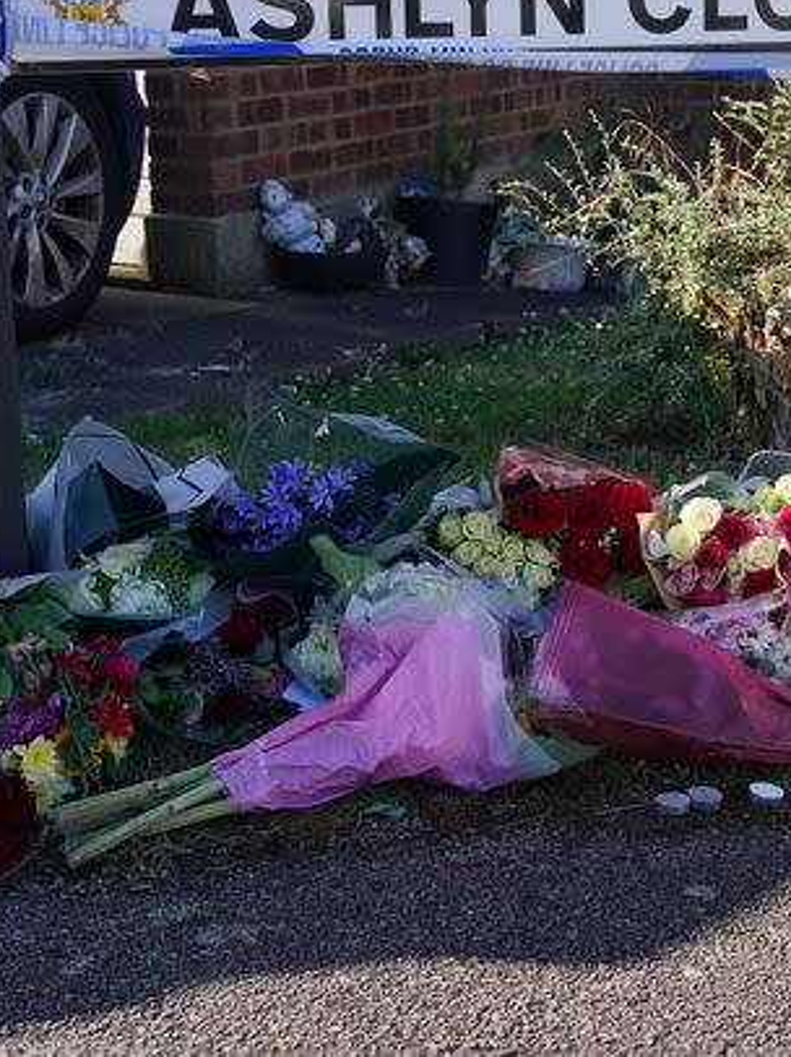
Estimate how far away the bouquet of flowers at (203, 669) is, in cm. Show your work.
Endpoints: (131, 708), (296, 621)
Actual span ≈ 32.6 cm
Span in pixels = √((296 − 131)² + (708 − 621)²) = 187 px
Focal length ≈ 2110 px
Depth = focal length × actual span ÷ span in pixels = 2110 × 32.6 ÷ 187 = 367.8 cm
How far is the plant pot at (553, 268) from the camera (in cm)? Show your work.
Endpoints: (510, 265), (588, 270)
Actual span ≈ 31.0 cm
Span in pixels = √((588 − 510)² + (270 − 265)²) = 78 px
Depth = focal length × actual span ÷ span in pixels = 2110 × 31.0 ÷ 78 = 838.6 cm
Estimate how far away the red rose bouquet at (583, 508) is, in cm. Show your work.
Endpoints: (497, 504), (652, 504)
Actual span ≈ 29.3 cm
Span in pixels = 652 − 497 = 155 px
Depth = focal length × actual span ÷ span in pixels = 2110 × 29.3 ÷ 155 = 398.9 cm
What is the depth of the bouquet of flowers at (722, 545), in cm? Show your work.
Endpoints: (645, 551), (783, 551)
Actual span ≈ 25.7 cm
Span in pixels = 783 − 645 = 138 px
Depth = focal length × actual span ÷ span in pixels = 2110 × 25.7 ÷ 138 = 392.9 cm
